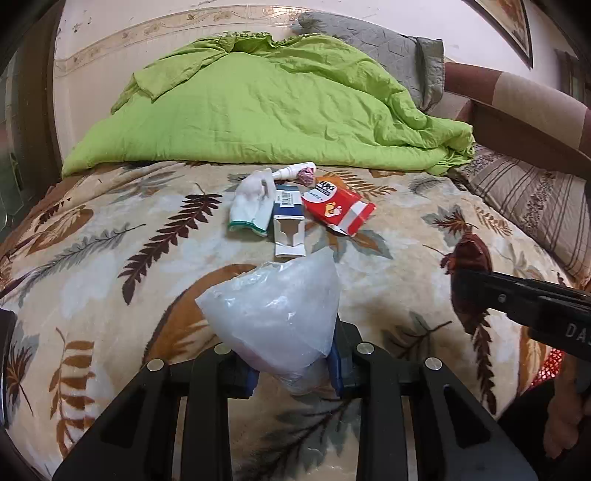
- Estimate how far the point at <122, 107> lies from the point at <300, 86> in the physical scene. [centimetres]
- 53.9 cm
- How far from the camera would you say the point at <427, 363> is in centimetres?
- 6.3 cm
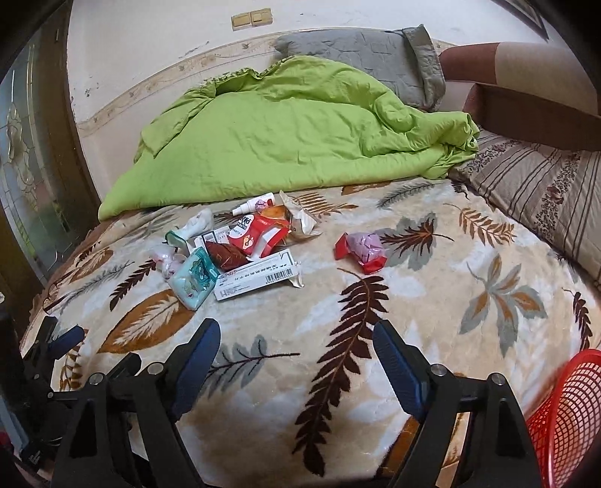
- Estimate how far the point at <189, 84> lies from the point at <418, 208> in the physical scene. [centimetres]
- 101.6 cm
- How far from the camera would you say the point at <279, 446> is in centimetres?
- 14.5 cm
